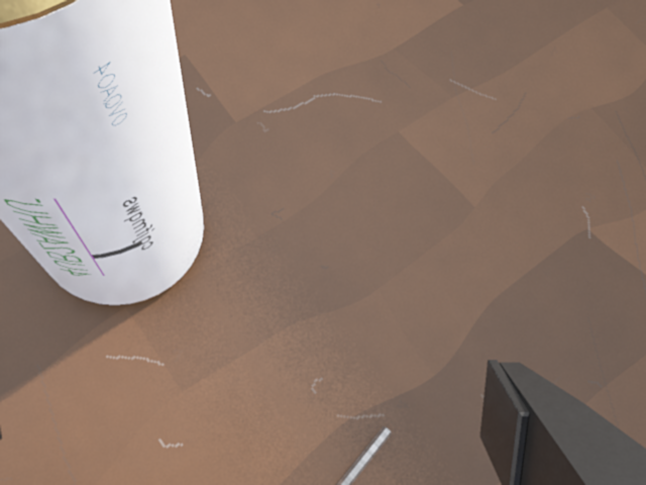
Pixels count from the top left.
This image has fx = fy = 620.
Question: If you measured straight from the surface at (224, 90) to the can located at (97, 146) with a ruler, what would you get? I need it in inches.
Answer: 5.0 inches

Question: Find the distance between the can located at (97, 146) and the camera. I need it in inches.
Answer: 4.5 inches

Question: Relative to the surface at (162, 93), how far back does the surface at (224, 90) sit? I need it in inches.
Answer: 4.5 inches

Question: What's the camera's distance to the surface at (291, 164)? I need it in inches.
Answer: 8.9 inches

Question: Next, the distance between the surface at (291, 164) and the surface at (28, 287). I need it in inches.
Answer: 3.8 inches

